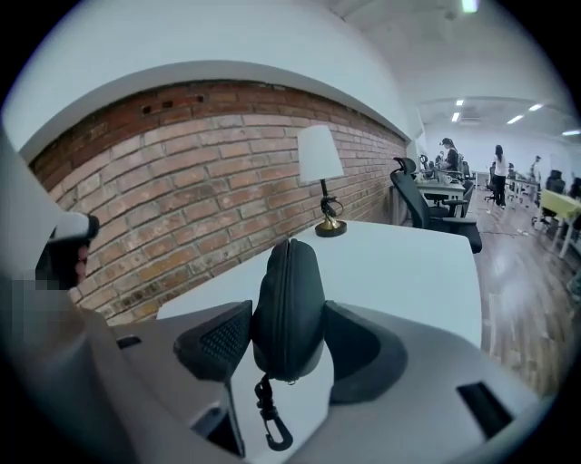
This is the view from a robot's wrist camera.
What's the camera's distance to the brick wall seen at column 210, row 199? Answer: 419 millimetres.
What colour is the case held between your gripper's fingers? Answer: Black
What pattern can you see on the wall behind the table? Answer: It has rows of reddish-brown bricks separated by paler mortar lines.
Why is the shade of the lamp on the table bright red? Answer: It isn't red; the shade is white.
